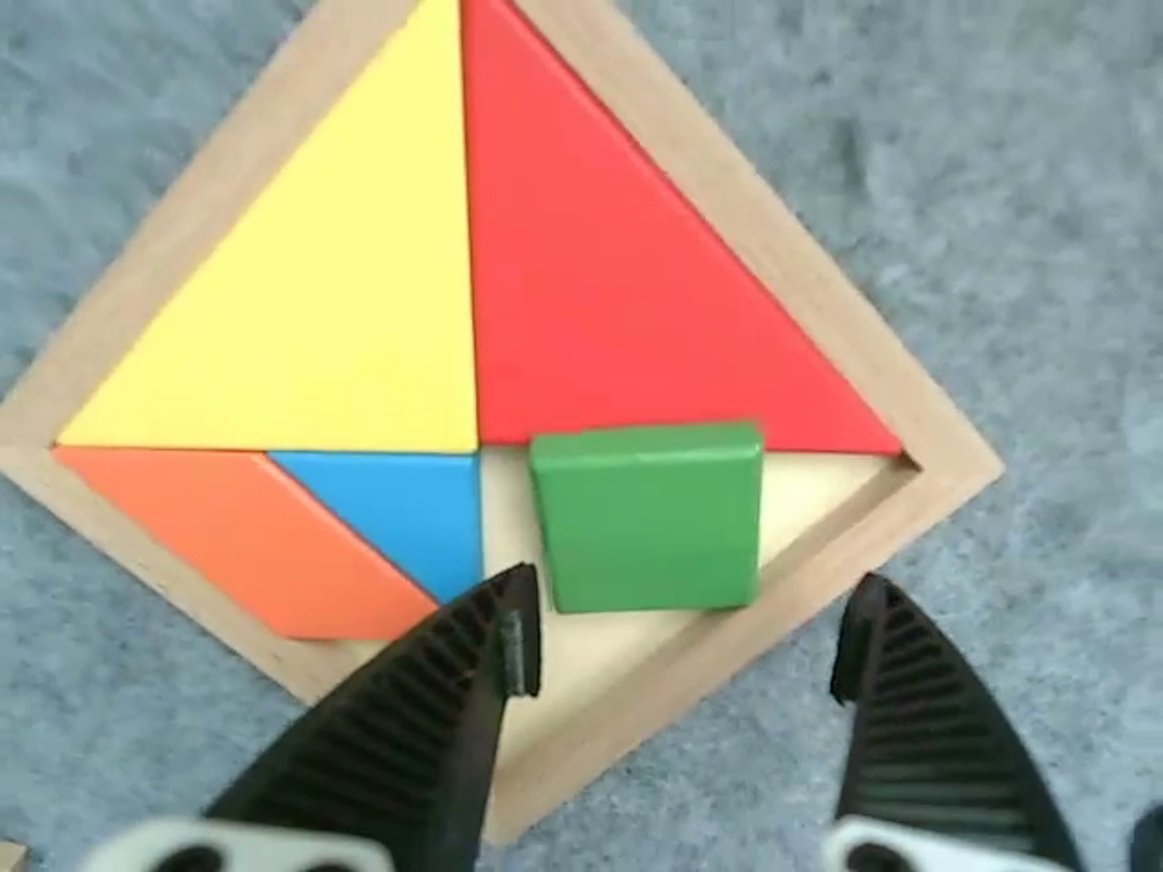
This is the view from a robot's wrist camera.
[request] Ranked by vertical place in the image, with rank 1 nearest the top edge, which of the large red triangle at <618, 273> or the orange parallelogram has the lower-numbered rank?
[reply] the large red triangle
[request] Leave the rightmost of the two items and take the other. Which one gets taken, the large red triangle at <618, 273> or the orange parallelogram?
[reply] the orange parallelogram
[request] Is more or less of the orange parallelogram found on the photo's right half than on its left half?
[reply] less
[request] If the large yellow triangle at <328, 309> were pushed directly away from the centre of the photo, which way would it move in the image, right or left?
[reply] left
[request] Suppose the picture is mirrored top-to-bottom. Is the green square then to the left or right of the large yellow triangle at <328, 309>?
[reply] right
